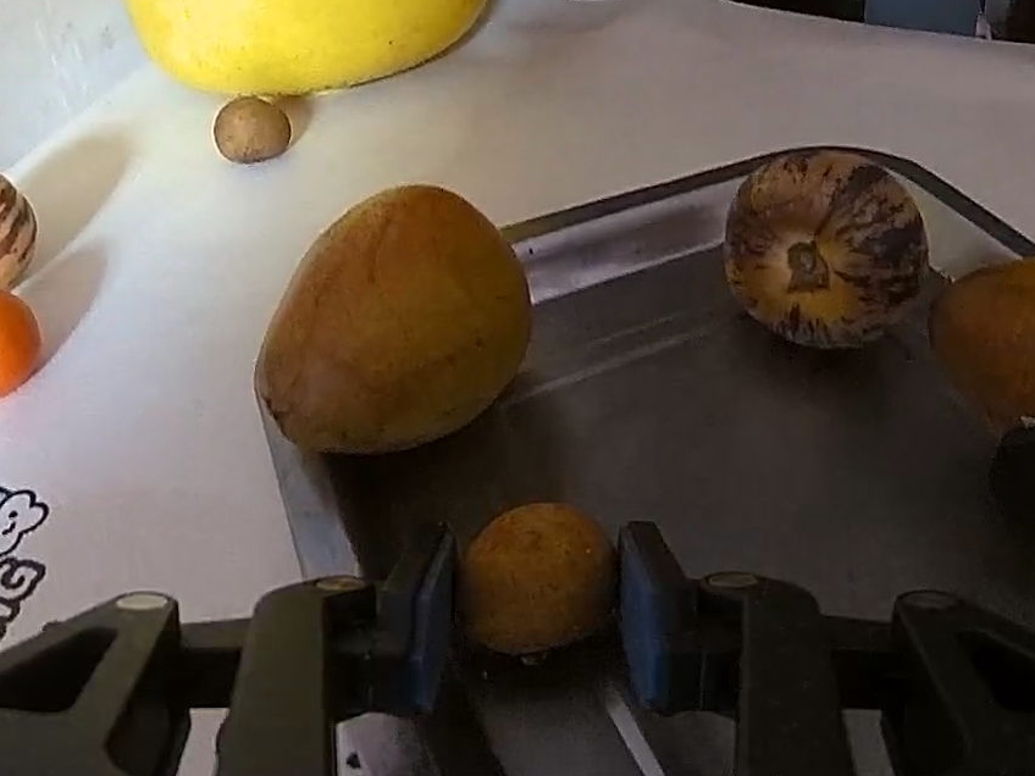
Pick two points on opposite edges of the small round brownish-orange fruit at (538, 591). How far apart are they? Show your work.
Actual span ≈ 2.6 cm
Edge pixels: (538, 503), (538, 657)
Span in pixels = 657 - 503 = 154 px
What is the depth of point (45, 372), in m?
0.24
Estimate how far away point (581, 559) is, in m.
0.14
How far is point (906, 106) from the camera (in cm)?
35.1
